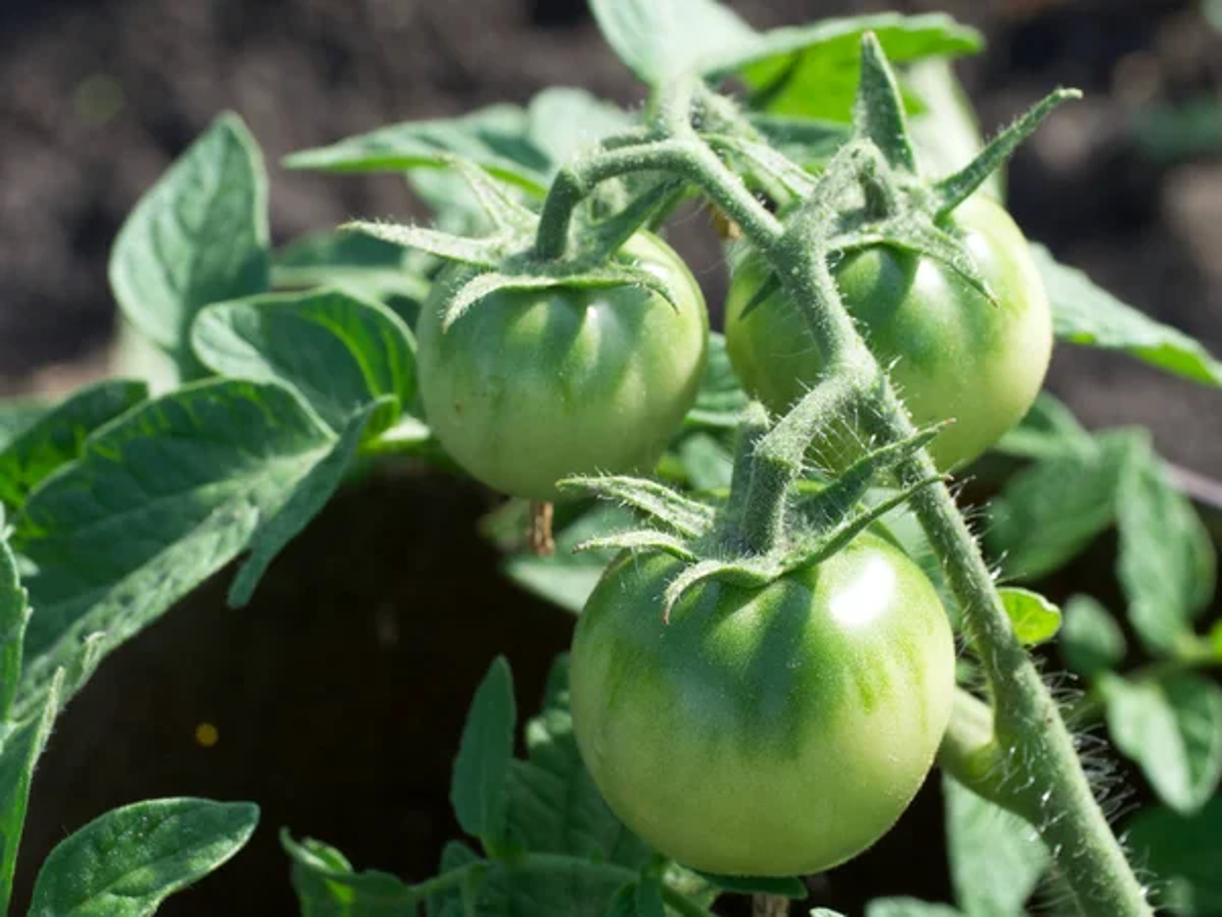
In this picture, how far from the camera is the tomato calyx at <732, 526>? Around 343 mm
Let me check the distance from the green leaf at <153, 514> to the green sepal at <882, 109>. Around 140 mm
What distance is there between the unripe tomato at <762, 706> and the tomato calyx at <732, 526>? Around 26 mm
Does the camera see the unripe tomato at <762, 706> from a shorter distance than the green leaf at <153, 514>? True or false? True
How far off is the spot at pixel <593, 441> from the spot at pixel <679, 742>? Around 58 mm
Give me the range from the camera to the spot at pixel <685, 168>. Around 360 mm
